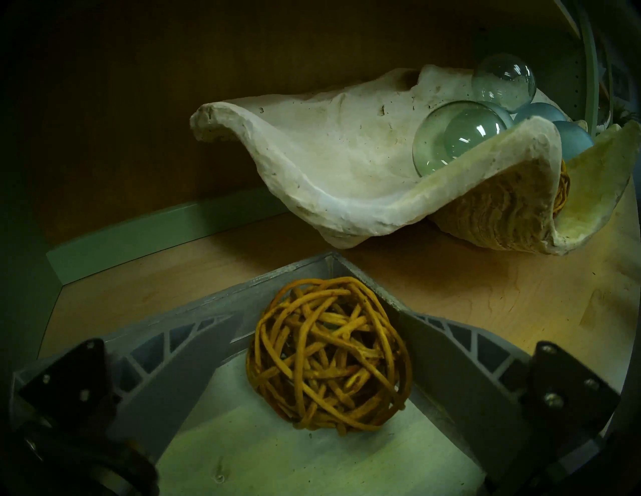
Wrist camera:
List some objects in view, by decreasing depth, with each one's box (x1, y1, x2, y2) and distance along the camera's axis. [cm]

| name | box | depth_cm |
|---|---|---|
| clear glass ball | [471, 53, 536, 114] | 28.2 |
| white giant clam shell | [190, 66, 641, 254] | 27.5 |
| clear glass ball | [412, 101, 507, 177] | 23.2 |

